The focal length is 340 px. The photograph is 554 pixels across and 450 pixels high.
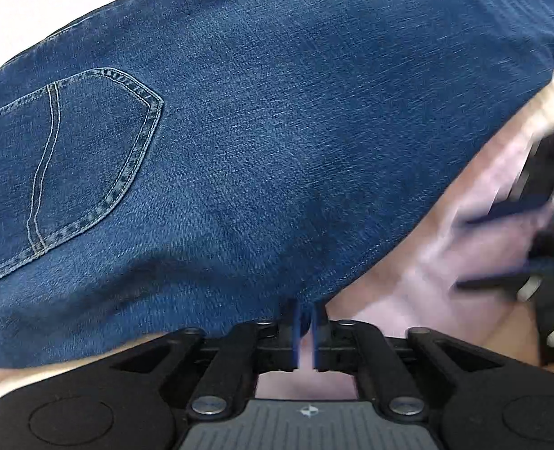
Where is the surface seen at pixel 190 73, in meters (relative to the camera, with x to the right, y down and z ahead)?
(-0.052, -0.088, 0.180)

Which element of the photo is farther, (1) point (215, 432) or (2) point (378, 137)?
(2) point (378, 137)

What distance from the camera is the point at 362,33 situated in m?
0.195

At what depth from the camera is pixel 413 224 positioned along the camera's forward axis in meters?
0.182

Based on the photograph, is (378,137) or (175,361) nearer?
(175,361)

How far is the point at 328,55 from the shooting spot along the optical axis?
0.628 feet

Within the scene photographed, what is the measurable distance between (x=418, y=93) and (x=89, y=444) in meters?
0.229

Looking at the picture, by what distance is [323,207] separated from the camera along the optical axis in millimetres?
175

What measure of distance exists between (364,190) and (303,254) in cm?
5.0

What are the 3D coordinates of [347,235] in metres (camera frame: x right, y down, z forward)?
(0.038, 0.006, 0.178)

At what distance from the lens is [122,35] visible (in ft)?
0.613

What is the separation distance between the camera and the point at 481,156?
0.190 m

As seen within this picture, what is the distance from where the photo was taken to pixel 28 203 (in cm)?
15.8

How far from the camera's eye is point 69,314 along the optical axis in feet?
0.484

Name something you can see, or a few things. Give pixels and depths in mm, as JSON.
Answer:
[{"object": "jeans", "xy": [262, 130], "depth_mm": 172}]

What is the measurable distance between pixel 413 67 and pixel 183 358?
0.698 ft

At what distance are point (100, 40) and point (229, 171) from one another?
14.3 cm

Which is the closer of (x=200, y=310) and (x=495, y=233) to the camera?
(x=200, y=310)
